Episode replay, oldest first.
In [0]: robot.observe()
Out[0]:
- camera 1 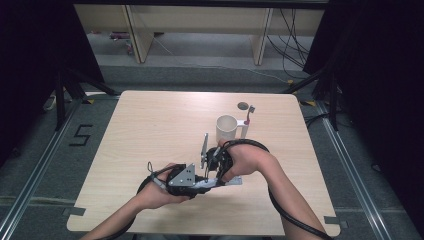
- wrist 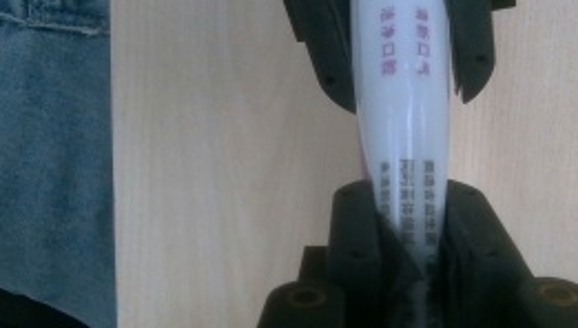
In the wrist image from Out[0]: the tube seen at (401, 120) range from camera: 0.08 m
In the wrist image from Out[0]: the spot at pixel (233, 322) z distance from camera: 0.21 m
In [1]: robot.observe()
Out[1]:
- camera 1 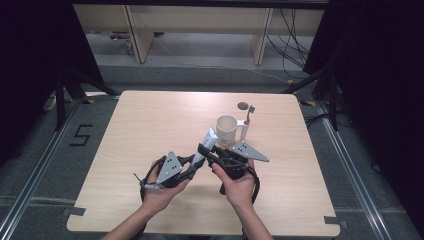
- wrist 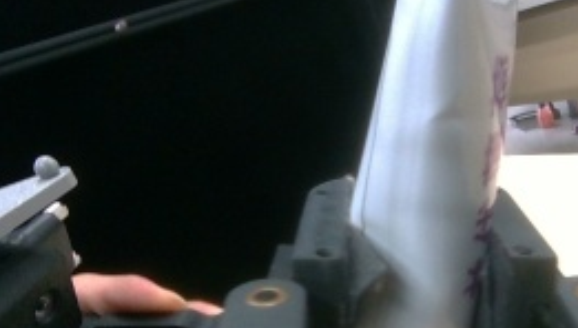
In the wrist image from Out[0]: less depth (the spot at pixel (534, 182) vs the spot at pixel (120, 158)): The spot at pixel (534, 182)
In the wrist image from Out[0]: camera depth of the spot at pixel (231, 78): 0.19 m
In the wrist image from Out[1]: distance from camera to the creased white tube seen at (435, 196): 0.07 m
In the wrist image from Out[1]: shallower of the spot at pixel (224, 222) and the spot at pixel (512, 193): The spot at pixel (512, 193)
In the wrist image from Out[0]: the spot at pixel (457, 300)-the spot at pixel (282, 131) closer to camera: The spot at pixel (457, 300)
